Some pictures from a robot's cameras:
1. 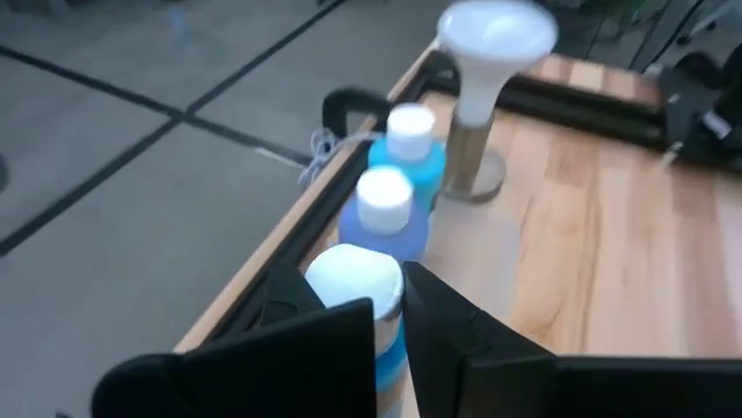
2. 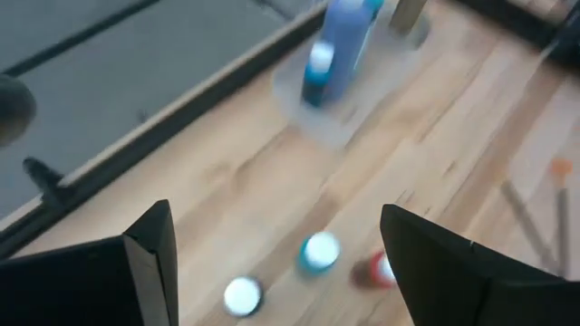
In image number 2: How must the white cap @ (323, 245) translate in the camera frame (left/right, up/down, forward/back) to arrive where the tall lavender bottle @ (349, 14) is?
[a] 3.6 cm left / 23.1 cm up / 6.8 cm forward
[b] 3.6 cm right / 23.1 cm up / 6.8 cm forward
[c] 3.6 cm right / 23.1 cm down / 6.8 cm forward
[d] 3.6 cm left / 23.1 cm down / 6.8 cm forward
b
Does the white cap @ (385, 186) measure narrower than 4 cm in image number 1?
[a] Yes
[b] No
a
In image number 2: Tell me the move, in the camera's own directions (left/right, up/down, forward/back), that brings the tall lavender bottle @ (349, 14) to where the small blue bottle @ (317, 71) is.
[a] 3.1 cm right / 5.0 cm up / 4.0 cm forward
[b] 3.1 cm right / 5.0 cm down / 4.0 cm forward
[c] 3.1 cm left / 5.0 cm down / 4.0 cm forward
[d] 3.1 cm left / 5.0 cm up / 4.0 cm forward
c
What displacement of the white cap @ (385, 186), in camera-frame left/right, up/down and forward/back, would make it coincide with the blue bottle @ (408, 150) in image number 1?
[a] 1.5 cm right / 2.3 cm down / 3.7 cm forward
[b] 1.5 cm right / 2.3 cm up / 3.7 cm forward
b
